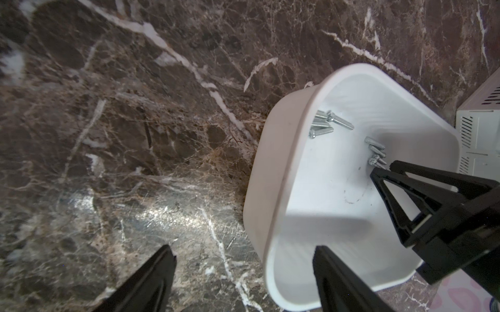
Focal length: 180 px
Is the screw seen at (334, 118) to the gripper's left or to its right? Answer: Right
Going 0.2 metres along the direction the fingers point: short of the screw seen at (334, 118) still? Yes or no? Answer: No
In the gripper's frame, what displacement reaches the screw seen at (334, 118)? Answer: 0.095 metres to the right, 0.037 metres up, 0.120 metres forward
